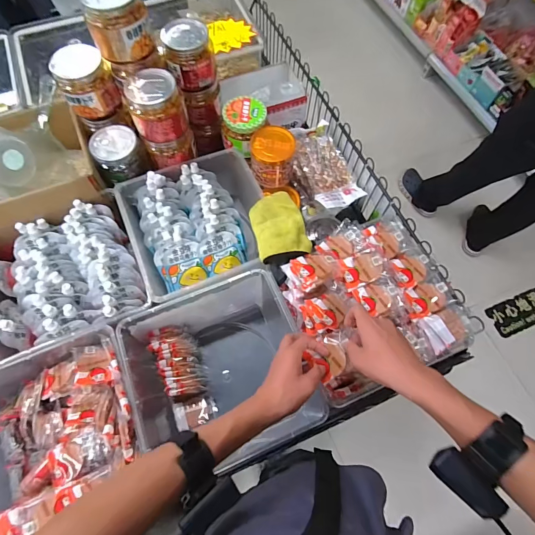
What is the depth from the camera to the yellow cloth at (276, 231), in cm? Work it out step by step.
Edge pixels: (274, 192), (291, 253)
Actual size across the line of sight ≈ 12.8 cm
Size in pixels = √((291 − 274)² + (253 − 192)²) = 63 px
Focal length ≈ 340 px
Distance = focal length × actual size ÷ size in pixels = 340 × 12.8 ÷ 63 = 69.1 cm
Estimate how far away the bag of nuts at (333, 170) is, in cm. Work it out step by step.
Edge pixels: (298, 128), (343, 209)
Actual size across the line of sight ≈ 22.7 cm
Size in pixels = √((343 − 298)² + (209 − 128)²) = 93 px
Distance = focal length × actual size ÷ size in pixels = 340 × 22.7 ÷ 93 = 83.0 cm
